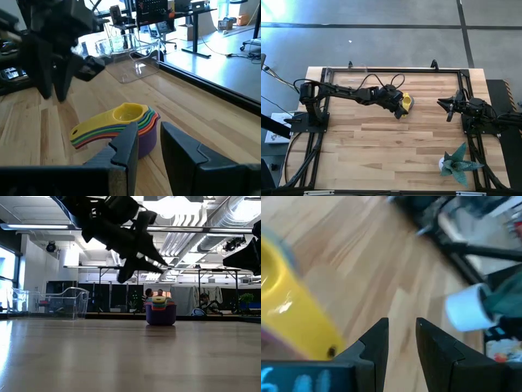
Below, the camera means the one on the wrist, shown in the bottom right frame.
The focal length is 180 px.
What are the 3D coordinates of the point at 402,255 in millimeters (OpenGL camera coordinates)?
(22, 79, -364)

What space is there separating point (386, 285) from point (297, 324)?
0.193 m

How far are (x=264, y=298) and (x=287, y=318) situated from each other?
0.066 feet

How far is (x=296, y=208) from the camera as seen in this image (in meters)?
0.237

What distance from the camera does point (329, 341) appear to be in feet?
0.479

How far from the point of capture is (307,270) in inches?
8.66

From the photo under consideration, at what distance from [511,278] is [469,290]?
79 millimetres

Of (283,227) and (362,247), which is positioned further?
(362,247)

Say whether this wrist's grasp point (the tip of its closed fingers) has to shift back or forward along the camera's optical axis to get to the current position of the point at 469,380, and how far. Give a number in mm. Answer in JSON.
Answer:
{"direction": "back", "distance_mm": 59}

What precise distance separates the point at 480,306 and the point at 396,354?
0.209 meters

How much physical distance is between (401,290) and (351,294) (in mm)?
106

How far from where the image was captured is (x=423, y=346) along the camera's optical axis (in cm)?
9.0

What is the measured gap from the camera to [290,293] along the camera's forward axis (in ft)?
0.424

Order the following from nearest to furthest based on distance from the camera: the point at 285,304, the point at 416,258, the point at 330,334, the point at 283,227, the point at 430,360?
1. the point at 430,360
2. the point at 285,304
3. the point at 330,334
4. the point at 283,227
5. the point at 416,258

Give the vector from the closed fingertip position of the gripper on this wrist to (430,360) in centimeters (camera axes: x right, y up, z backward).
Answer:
(1.0, -1.0, 2.9)

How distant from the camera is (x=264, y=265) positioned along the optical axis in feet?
0.422

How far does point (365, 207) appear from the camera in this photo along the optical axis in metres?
0.335

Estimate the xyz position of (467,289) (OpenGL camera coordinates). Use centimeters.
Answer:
(17.3, 1.0, -40.2)

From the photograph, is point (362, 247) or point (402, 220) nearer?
point (362, 247)

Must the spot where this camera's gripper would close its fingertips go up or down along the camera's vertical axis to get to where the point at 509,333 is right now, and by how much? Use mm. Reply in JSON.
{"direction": "down", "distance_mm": 126}

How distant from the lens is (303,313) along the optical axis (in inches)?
5.23

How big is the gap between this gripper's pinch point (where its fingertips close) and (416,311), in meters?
0.232

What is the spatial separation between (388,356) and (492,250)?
382 mm

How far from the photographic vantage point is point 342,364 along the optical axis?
3.5 cm

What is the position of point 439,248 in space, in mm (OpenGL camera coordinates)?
(130, 124, -479)

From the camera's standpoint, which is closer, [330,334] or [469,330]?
[330,334]

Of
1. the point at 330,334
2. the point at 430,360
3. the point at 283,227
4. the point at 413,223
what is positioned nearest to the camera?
the point at 430,360
